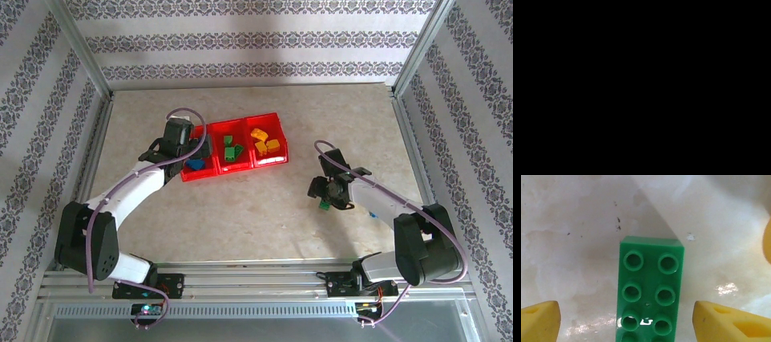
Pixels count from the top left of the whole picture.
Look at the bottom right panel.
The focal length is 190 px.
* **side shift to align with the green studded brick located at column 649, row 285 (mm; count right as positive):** +11
